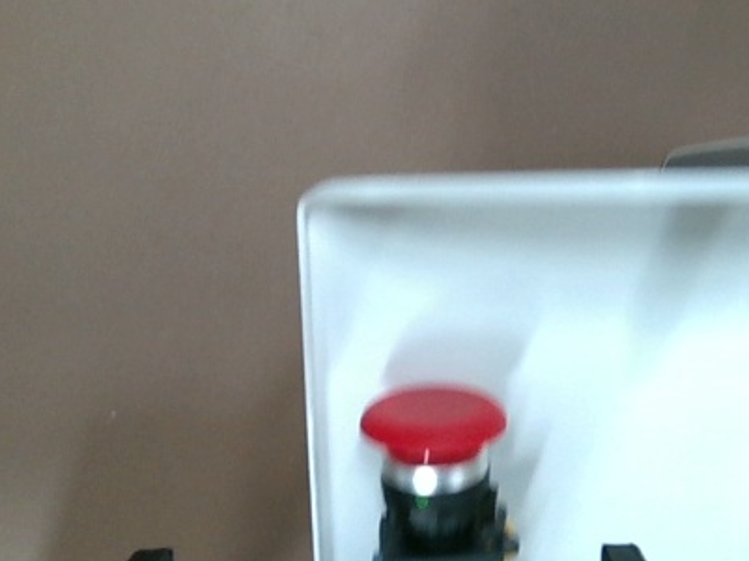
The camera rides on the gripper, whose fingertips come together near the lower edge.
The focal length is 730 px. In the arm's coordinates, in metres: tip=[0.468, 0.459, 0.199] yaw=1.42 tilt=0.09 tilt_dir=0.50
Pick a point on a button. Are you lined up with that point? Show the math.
Button: pixel (432, 539)
Spot straight below the gripper: (388, 504)
Gap right in the picture ≈ 0.012 m
Gap up in the picture ≈ -0.009 m
Picture right, in the arm's axes = (cos(yaw), sin(yaw)) = (cos(1.42), sin(1.42)) = (0.150, 0.989)
Picture up, in the arm's axes = (-sin(yaw), cos(yaw)) = (-0.989, 0.150)
Move = gap right × picture right + gap up × picture up = 0.012 × (0.150, 0.989) + (-0.009) × (-0.989, 0.150) = (0.011, 0.011) m
Goal = tip + move = (0.468, 0.459) + (0.011, 0.011) = (0.479, 0.470) m
Distance to move = √(0.011² + 0.011²) = 0.016 m
Lined up (within 0.02 m)? 0.016 < 0.02, so yes
